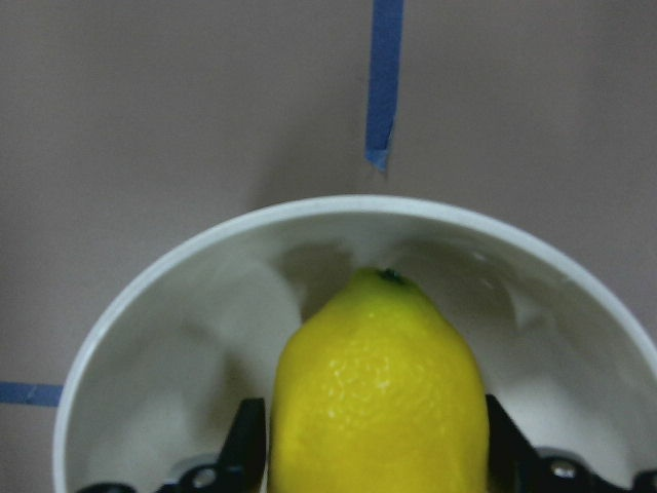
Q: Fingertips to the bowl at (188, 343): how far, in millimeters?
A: It measures 63 mm.
